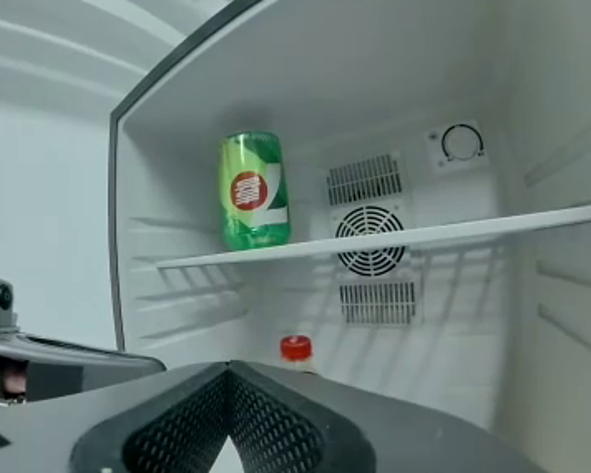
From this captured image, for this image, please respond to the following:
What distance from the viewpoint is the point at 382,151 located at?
298mm

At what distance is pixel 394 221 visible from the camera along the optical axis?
291 mm

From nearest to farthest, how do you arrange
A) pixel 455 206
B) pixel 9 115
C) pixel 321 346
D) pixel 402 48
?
pixel 402 48 < pixel 455 206 < pixel 321 346 < pixel 9 115

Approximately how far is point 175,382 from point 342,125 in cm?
29.7

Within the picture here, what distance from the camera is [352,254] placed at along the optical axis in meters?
0.30

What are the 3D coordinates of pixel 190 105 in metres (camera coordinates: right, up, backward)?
(-0.095, 0.128, -0.208)

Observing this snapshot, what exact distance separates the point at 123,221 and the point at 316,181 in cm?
23.9

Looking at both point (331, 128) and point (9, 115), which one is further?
point (9, 115)

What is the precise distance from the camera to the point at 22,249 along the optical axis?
43.2 cm

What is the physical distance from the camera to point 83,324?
1.818 ft

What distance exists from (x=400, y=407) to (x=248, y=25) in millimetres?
217

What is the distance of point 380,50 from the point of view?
178mm

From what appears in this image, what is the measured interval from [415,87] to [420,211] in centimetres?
13.0

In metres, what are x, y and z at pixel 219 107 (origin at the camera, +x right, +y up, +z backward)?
(-0.068, 0.127, -0.220)

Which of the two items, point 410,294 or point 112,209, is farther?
point 410,294

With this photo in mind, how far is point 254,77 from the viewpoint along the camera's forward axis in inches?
7.54

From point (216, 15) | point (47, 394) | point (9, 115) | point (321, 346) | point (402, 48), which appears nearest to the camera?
point (47, 394)

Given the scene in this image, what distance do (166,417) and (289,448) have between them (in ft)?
0.13

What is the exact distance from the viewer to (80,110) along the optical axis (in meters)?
0.62

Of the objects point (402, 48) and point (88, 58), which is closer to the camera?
point (402, 48)

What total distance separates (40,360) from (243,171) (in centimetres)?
19.1

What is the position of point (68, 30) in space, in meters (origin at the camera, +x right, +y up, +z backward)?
(-0.795, 0.816, -0.535)

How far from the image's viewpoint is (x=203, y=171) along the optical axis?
1.008 feet
